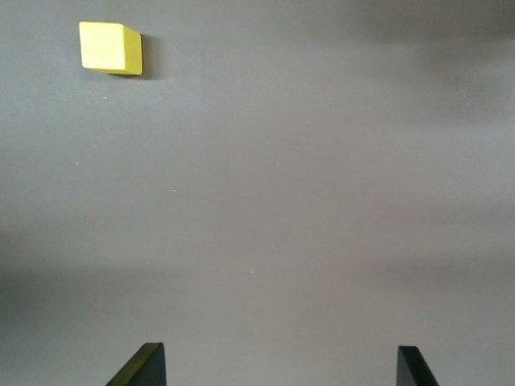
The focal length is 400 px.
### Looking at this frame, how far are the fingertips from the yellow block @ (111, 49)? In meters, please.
0.422 meters.

